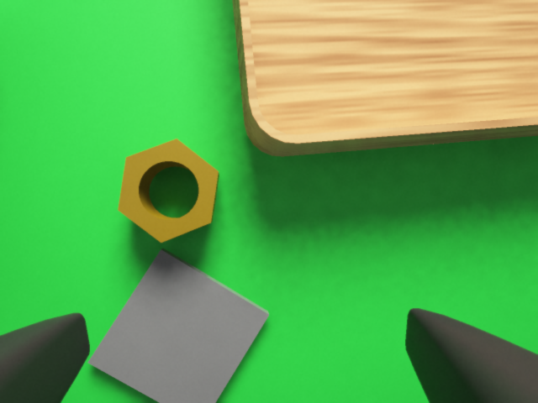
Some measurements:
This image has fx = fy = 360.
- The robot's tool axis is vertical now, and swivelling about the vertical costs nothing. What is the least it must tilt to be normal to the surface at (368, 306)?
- ~0 degrees
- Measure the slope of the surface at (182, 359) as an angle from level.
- ~0 degrees
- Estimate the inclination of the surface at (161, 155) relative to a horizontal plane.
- ~0 degrees
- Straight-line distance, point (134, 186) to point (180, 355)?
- ~8 cm
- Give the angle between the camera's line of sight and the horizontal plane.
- ~83 degrees
